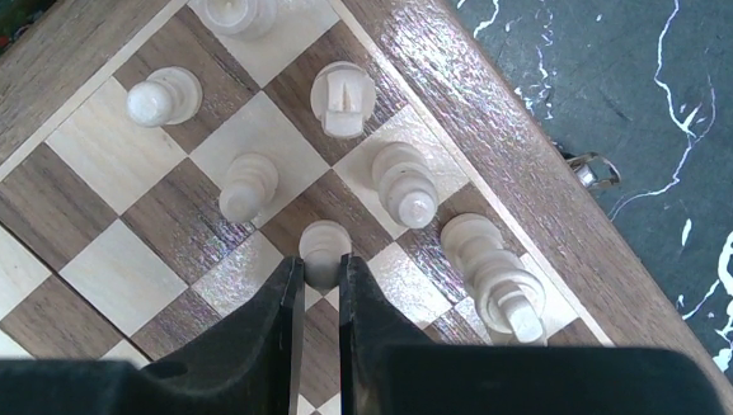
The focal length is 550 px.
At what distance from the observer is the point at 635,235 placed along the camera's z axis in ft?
0.670

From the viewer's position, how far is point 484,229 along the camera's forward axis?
16.2cm

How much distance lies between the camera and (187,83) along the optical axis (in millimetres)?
148

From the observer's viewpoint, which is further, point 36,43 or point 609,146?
point 609,146

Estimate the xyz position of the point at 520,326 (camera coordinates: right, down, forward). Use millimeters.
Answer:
(34, 26, 122)

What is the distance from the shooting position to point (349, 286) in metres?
0.118

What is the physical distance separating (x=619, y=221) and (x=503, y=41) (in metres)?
0.079

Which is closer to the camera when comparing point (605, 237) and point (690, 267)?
point (605, 237)

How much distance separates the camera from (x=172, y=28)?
15.0 cm

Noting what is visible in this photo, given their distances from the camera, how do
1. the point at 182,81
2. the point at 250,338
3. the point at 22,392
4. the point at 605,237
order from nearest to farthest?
the point at 22,392 → the point at 250,338 → the point at 182,81 → the point at 605,237

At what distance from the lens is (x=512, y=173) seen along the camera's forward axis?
0.169 metres

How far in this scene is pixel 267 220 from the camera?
16.9cm

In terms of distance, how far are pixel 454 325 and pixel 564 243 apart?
0.044m

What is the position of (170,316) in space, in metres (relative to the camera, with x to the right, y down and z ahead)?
(-0.063, 0.035, 0.177)

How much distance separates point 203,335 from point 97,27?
0.338ft

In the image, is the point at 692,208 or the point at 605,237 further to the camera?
the point at 692,208

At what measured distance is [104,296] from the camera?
173 mm

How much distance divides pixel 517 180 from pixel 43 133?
14.1cm

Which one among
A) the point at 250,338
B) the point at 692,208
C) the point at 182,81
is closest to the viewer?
the point at 250,338

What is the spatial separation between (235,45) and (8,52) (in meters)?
0.064

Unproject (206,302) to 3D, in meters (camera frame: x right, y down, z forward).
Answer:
(-0.052, 0.031, 0.176)

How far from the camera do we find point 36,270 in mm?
169

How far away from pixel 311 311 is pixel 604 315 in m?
0.097
